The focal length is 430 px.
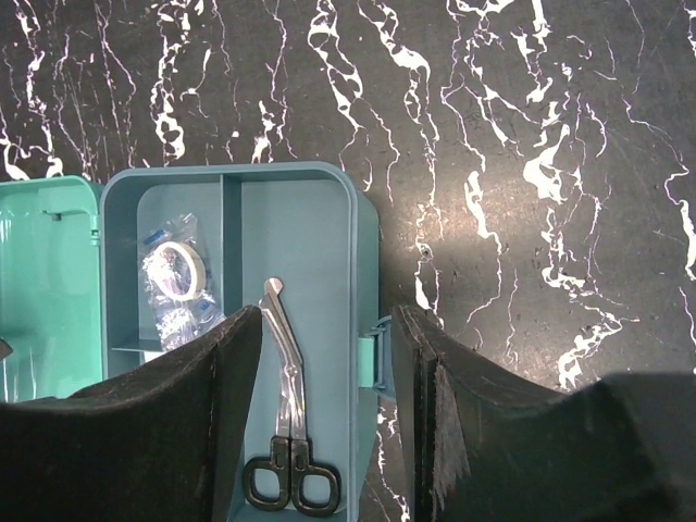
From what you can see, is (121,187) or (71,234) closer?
(121,187)

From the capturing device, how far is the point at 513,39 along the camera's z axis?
32.3cm

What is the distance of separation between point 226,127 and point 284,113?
2.10 inches

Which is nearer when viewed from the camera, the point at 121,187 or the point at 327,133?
the point at 121,187

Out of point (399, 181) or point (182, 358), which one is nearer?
point (182, 358)

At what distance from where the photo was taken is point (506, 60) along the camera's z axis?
0.325m

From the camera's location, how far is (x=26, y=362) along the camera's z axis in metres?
0.337

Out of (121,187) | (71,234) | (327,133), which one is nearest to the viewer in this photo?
(121,187)

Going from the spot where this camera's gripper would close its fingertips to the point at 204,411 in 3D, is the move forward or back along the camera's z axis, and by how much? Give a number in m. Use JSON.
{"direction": "back", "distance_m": 0.064}

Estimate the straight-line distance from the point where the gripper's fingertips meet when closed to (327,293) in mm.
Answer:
104

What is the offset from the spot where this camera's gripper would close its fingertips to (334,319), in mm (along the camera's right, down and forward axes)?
(0, 15, 104)

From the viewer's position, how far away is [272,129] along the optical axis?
1.190 ft

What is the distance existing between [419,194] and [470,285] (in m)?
0.083

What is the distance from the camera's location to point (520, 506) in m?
0.054

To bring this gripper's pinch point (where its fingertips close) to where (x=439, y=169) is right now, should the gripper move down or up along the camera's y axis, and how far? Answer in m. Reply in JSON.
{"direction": "up", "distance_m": 0.093}

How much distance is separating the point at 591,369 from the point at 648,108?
0.646ft

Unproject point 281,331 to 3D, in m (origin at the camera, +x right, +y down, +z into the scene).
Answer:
(-0.040, 0.039, 0.256)

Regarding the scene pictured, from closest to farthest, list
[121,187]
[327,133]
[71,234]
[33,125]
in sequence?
[121,187], [71,234], [327,133], [33,125]

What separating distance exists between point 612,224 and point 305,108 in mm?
257

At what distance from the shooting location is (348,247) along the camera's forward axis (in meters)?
0.249

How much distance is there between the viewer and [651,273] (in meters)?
0.312

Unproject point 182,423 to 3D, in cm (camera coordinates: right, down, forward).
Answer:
(-2.9, 2.7, 7.3)

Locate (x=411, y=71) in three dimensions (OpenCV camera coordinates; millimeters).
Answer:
(50, -154, 339)

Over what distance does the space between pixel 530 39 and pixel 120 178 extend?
1.001 feet

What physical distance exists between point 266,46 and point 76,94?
192 millimetres

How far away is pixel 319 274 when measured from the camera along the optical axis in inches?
9.99

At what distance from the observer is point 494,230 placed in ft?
1.090
